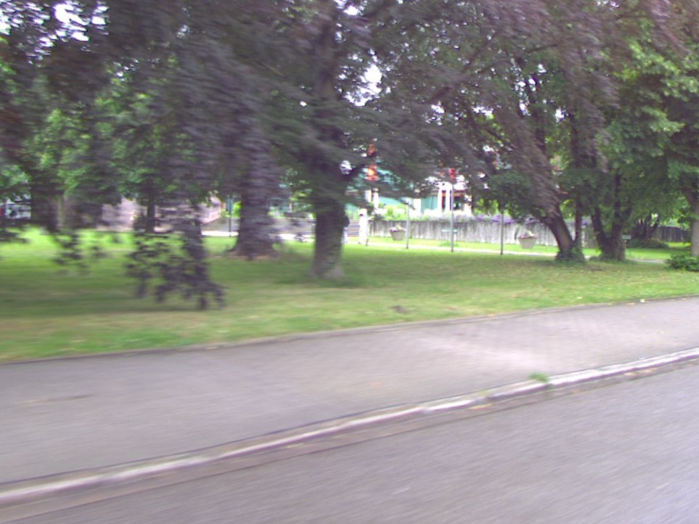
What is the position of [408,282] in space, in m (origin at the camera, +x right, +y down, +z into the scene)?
(1.25, 0.41, 15.40)

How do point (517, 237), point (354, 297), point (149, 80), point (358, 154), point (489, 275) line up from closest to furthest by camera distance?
point (149, 80)
point (354, 297)
point (358, 154)
point (489, 275)
point (517, 237)

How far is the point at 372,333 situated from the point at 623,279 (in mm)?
10678

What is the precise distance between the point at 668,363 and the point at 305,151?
308 inches

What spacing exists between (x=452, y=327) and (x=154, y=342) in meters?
4.22

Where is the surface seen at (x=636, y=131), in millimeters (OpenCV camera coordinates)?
(8116, -3574, 20340)

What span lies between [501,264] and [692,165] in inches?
239

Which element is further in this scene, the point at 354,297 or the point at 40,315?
the point at 354,297

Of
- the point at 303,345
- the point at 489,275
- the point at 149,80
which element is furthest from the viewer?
the point at 489,275

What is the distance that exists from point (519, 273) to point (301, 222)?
10439 millimetres

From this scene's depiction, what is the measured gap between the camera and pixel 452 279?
16.6 metres

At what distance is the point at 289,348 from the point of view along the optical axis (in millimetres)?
8203

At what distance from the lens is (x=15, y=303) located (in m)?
10.2

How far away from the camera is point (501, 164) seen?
79.6 feet

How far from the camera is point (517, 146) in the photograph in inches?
605

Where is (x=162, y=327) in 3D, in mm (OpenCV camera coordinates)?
(-2223, 748, 8534)

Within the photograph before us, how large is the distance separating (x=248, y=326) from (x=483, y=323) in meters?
3.69

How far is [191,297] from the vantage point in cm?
1154

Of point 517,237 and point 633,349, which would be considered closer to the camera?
point 633,349

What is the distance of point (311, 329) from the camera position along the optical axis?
30.1ft

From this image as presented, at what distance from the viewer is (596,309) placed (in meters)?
12.8

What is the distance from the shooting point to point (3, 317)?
28.1ft

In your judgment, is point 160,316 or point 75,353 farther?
point 160,316
